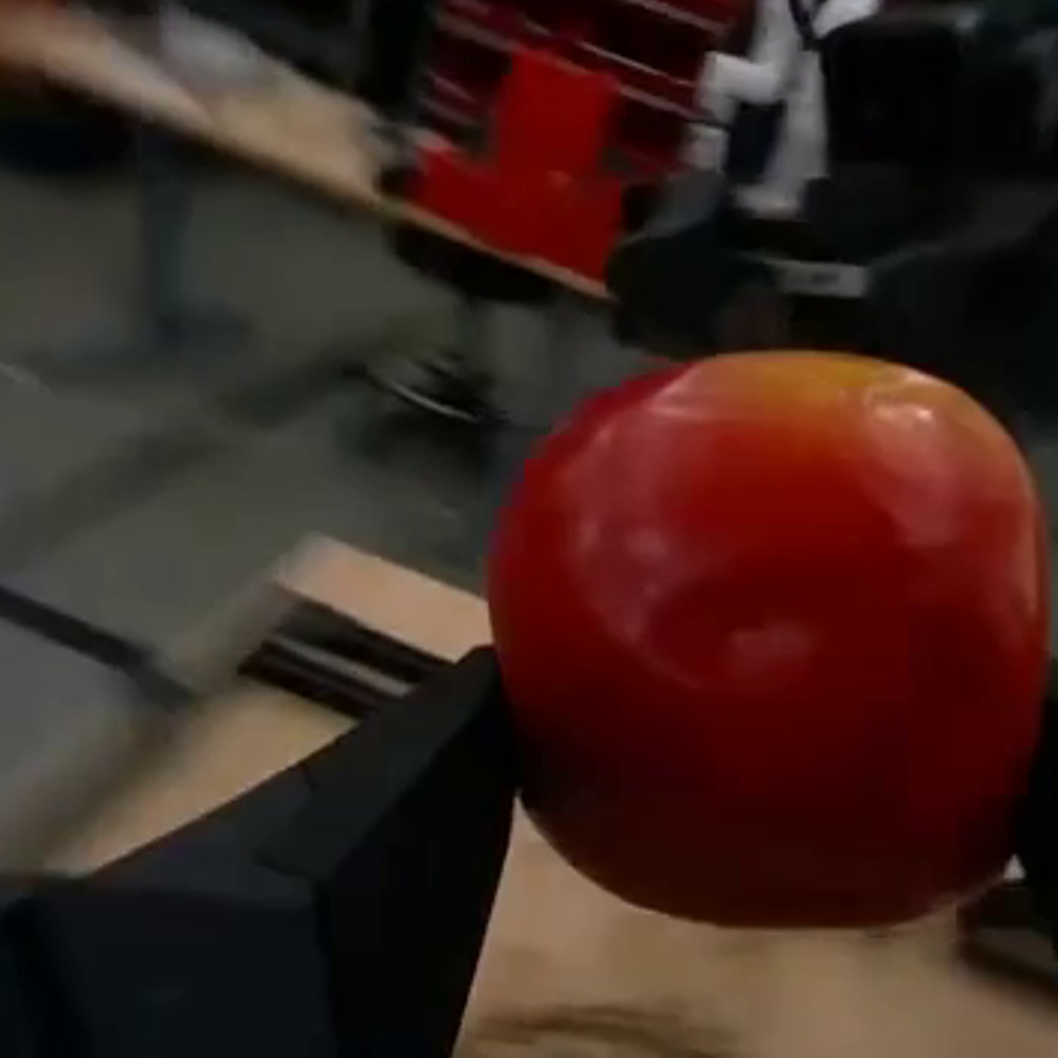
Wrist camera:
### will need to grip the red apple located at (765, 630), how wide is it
4.9 centimeters

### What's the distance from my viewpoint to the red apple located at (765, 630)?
7.8 centimeters

